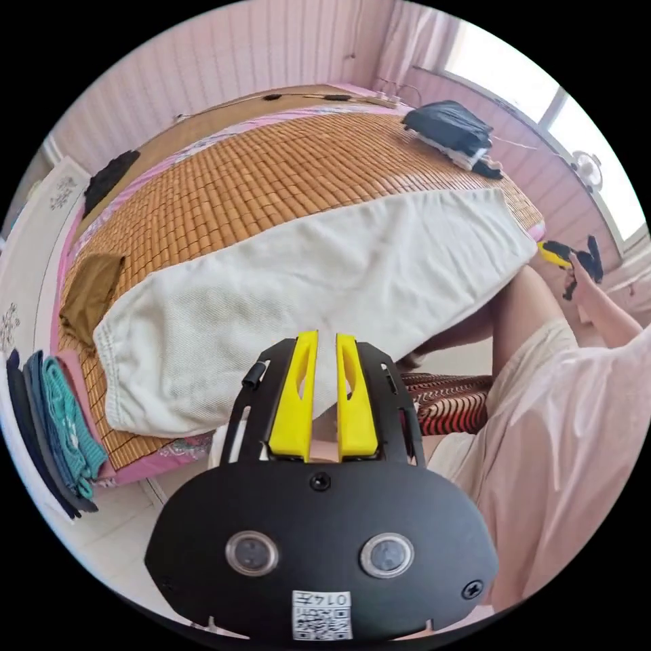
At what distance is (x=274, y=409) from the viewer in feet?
0.235

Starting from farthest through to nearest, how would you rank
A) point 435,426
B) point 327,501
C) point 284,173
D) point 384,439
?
1. point 284,173
2. point 435,426
3. point 384,439
4. point 327,501

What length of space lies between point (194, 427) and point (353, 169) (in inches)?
25.39

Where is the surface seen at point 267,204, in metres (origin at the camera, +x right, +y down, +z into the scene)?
(-0.128, -0.273, 0.343)

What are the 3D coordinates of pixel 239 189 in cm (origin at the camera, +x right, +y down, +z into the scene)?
(-21.1, -34.3, 35.5)

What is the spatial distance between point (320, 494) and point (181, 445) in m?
0.359

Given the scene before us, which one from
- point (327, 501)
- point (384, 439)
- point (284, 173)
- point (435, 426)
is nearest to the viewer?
point (327, 501)

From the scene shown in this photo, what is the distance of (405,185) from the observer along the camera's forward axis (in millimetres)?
371

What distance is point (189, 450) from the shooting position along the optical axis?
0.816ft

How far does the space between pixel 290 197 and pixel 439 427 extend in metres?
0.543

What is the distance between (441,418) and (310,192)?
1.729 feet

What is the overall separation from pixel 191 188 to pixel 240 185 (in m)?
0.167

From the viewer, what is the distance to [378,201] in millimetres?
306

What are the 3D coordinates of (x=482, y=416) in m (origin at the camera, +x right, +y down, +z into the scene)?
(0.289, 0.157, 0.263)

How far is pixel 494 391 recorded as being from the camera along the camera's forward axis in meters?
0.258

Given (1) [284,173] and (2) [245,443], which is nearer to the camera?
(2) [245,443]

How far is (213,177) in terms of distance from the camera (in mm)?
367

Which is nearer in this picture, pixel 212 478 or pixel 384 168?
pixel 212 478

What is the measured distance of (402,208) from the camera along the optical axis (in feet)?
1.018

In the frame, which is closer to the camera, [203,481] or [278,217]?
[203,481]

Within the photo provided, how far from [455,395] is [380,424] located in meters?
0.351

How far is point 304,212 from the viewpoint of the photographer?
0.336 meters

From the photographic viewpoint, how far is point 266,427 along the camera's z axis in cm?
6.5
